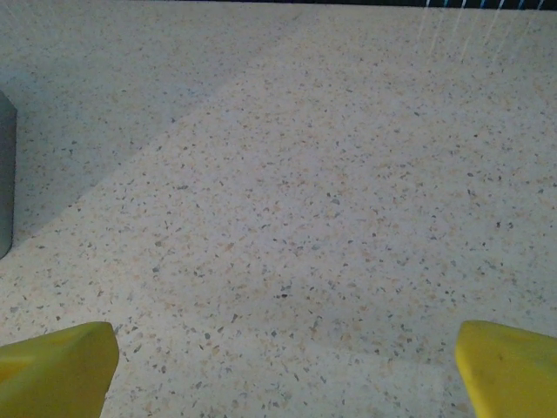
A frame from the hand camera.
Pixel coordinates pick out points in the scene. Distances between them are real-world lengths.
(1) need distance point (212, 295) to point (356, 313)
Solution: Roughly 7.5 cm.
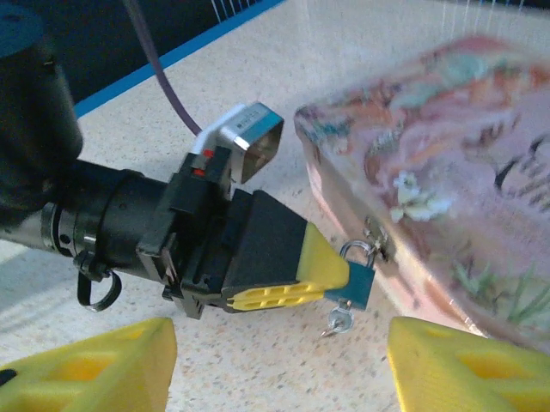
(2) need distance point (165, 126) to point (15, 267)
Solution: Roughly 23.8 cm.
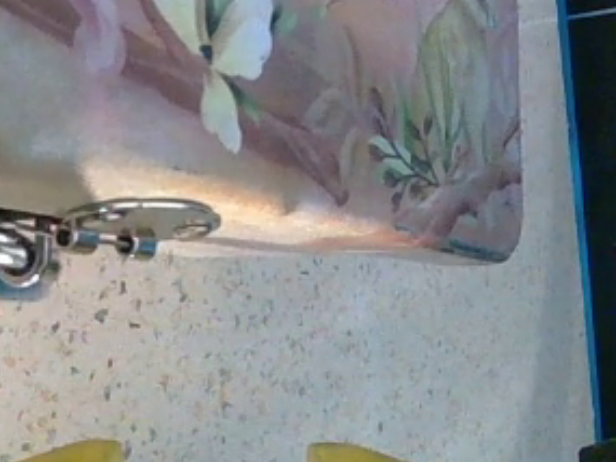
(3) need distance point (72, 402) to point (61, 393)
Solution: Roughly 0.4 cm.
